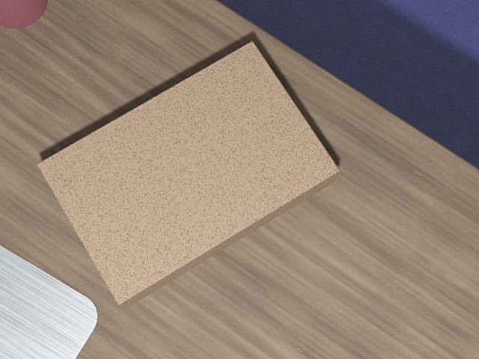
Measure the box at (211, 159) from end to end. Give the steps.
Physical size ≈ 17.2 cm
Edge pixels: (79, 237), (298, 110)
Size in pixels = sqrt((298 - 79)^2 + (237 - 110)^2) = 253 px
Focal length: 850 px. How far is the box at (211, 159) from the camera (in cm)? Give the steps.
Depth = focal length * physical size / size in pixels = 850 * 17.2 / 253 = 57.8 cm
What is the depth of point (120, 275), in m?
0.559
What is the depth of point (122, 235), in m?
0.566
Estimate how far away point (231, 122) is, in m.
0.587
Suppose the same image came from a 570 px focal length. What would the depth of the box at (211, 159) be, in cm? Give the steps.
Depth = focal length * physical size / size in pixels = 570 * 17.2 / 253 = 38.8 cm
